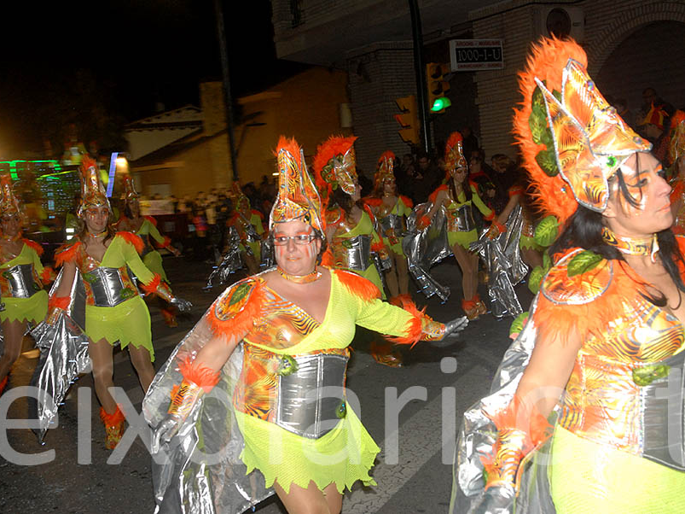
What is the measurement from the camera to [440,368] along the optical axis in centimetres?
705

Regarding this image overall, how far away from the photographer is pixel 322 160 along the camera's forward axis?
7.27 meters

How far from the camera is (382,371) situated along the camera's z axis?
725 centimetres

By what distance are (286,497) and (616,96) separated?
13216 millimetres

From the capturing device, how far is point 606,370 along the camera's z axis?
7.26ft

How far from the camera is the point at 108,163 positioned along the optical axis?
85.8 feet

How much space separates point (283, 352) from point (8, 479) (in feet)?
11.5

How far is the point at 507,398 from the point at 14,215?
6447mm

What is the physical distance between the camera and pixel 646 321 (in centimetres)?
215

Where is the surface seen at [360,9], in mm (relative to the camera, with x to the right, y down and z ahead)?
(417, -5761, 16519)

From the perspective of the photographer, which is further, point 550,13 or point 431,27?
point 431,27

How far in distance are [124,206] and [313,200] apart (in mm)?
9718

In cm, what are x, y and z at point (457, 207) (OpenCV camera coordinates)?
(152, -66, 935)

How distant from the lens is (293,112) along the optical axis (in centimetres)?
2945

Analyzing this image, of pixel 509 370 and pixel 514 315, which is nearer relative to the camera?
pixel 509 370

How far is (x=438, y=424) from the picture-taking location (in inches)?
221

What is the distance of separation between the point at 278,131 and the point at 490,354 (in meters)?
23.4

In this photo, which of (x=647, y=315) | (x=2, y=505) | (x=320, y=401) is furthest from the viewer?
(x=2, y=505)

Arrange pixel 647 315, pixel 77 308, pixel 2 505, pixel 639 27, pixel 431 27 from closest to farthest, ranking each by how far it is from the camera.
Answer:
pixel 647 315 → pixel 2 505 → pixel 77 308 → pixel 639 27 → pixel 431 27

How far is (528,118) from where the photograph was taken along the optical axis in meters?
2.45

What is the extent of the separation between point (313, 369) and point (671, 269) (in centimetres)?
157

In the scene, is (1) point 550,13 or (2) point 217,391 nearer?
(2) point 217,391

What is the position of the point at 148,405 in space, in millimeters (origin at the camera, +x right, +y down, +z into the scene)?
(-943, 725, 3442)
